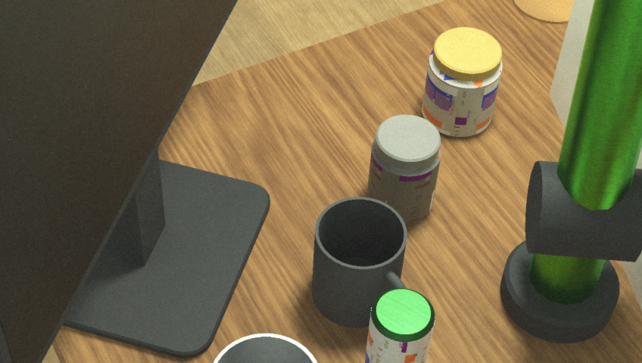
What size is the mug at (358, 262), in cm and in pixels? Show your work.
Real size ≈ 12.5 cm
Endpoints: (358, 327), (360, 197)
Apparent size = sqrt((360 - 358)^2 + (327 - 197)^2) = 130 px
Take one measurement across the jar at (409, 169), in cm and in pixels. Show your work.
Real size ≈ 6.6 cm
Endpoints: (370, 162), (437, 174)
Apparent size = sqrt((437 - 370)^2 + (174 - 162)^2) = 68 px
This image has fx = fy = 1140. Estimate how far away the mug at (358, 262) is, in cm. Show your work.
Depth = focal length * real size / apparent size = 1140 * 12.5 / 130 = 109.6 cm
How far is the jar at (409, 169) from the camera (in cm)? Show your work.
Depth = focal length * real size / apparent size = 1140 * 6.6 / 68 = 110.6 cm
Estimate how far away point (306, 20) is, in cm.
239.8
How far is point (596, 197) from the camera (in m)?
0.969
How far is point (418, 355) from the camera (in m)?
0.950
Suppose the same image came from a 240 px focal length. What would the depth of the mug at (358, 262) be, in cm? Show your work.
Depth = focal length * real size / apparent size = 240 * 12.5 / 130 = 23.1 cm
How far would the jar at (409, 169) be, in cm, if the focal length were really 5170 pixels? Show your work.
Depth = focal length * real size / apparent size = 5170 * 6.6 / 68 = 501.8 cm
